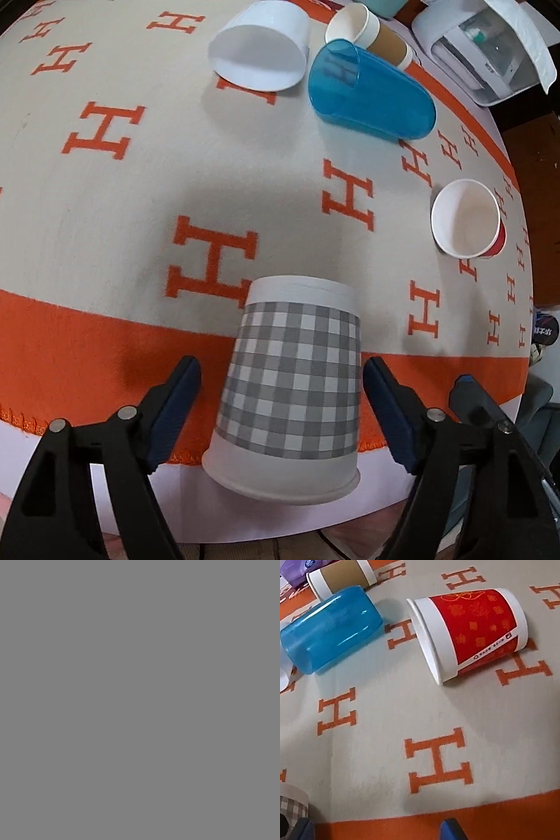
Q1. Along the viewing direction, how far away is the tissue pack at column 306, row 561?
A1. ~45.5 centimeters

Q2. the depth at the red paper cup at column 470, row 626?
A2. ~16.0 centimeters

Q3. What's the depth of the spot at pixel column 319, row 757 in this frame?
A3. ~20.8 centimeters

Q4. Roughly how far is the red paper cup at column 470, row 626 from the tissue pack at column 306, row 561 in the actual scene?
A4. ~48.0 centimeters

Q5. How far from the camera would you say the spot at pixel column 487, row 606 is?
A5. ~16.2 centimeters

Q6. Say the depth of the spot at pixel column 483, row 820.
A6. ~14.2 centimeters

